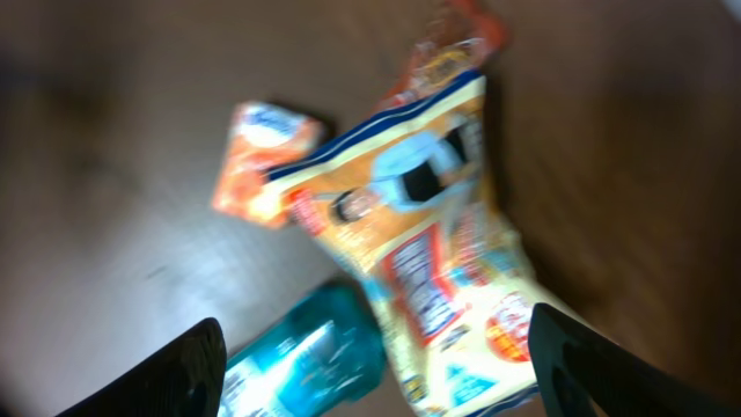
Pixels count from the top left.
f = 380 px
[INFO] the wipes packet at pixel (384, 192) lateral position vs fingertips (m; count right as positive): 0.009
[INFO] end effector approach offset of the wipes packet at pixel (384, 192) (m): 0.121
